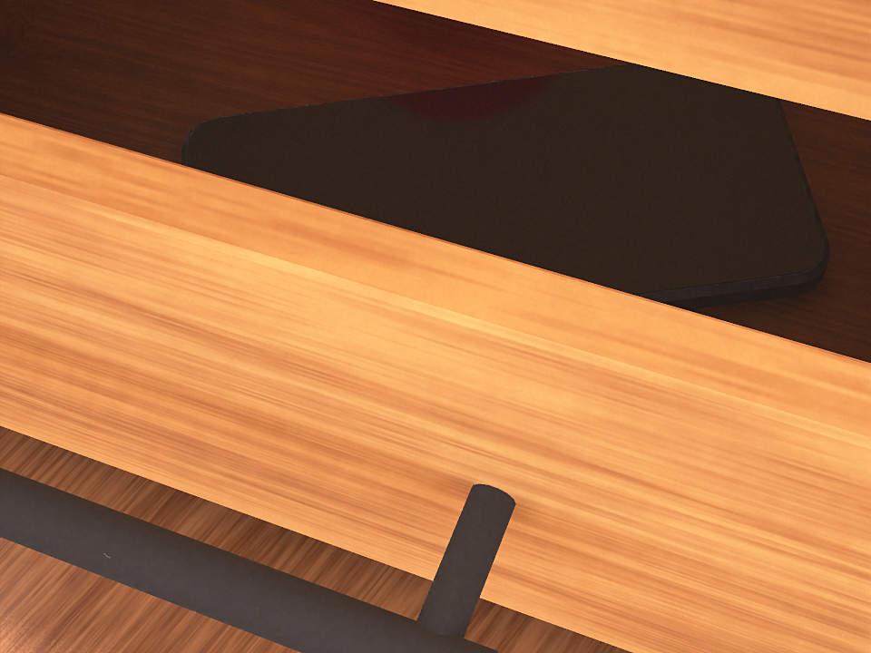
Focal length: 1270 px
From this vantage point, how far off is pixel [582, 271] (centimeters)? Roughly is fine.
29 centimeters.

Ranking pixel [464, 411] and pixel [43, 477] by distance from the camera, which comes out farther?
Pixel [43, 477].

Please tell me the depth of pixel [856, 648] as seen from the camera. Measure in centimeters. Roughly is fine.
21 centimeters.

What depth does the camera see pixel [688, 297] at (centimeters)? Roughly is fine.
28 centimeters.

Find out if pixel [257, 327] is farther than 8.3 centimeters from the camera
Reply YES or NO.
YES.

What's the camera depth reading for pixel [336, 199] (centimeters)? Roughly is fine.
30 centimeters.

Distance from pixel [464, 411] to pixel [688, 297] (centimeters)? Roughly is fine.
11 centimeters.

